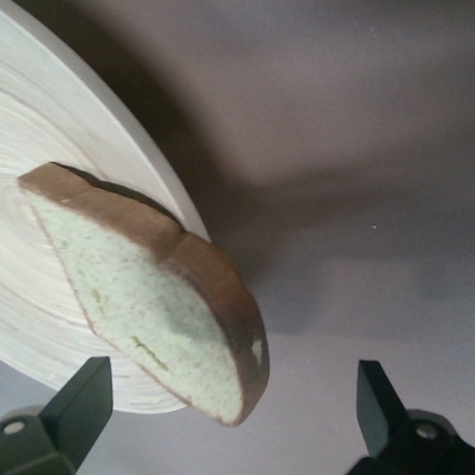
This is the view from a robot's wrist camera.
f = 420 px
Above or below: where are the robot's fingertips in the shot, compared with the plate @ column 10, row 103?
below
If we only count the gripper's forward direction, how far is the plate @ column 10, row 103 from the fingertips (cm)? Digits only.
5.3
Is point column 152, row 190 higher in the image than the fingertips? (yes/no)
yes
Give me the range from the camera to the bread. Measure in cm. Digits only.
17.3
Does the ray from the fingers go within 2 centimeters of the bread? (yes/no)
no
